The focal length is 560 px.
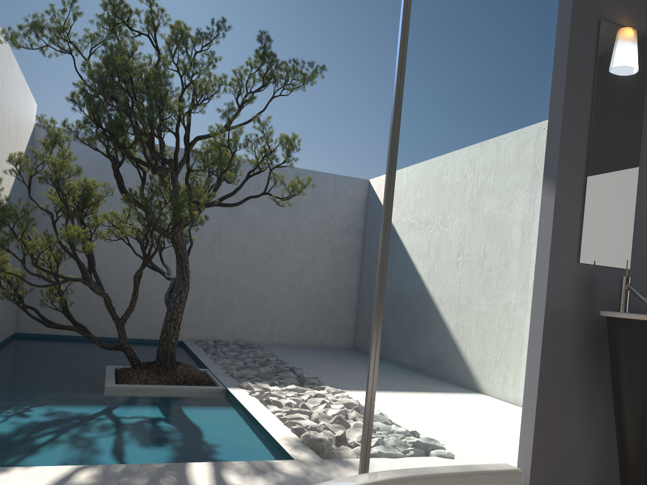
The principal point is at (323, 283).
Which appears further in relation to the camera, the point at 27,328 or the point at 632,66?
the point at 27,328

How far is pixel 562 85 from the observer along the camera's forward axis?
286 centimetres

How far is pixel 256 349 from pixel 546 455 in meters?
5.25

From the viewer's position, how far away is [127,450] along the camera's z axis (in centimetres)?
314

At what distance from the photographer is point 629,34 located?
292cm

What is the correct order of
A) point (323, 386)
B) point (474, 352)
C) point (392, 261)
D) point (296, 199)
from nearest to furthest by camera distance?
point (392, 261), point (474, 352), point (323, 386), point (296, 199)

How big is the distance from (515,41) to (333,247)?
607 cm

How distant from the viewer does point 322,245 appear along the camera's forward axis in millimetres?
8777

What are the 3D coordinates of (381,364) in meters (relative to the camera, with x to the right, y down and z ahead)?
(0.28, 0.38, 2.65)

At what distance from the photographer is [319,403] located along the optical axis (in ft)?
14.9

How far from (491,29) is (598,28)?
595 millimetres

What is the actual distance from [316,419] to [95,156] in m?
5.41

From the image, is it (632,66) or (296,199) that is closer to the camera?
(632,66)

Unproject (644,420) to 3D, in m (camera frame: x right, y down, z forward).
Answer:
(1.42, 0.61, 2.46)

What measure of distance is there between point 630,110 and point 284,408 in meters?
3.02

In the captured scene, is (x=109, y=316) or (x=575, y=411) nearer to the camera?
(x=575, y=411)

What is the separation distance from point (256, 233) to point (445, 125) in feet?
19.3

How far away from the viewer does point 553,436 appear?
288 cm

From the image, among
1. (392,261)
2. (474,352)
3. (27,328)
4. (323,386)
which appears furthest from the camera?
(27,328)

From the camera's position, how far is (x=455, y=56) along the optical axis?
2.75m

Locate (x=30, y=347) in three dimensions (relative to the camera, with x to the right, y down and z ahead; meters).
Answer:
(-3.43, 0.75, 6.54)

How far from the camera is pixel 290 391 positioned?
496 centimetres

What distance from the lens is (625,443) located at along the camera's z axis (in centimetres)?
257
